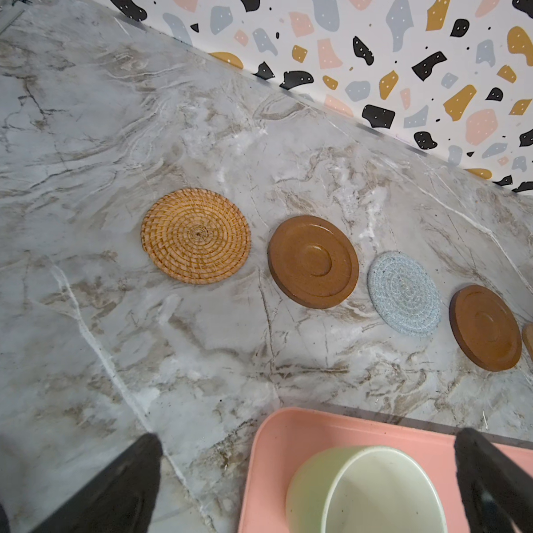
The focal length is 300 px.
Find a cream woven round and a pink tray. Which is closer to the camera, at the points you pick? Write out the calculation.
Cream woven round: pixel (194, 232), depth: about 31.0 cm
Pink tray: pixel (298, 431), depth: about 27.0 cm
Depths: 27.0 < 31.0
Closer to the camera: pink tray
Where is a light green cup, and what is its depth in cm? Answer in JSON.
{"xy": [357, 489], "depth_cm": 24.2}
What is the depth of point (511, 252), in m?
0.499
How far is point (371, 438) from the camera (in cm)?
29.1
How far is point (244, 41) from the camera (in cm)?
44.3
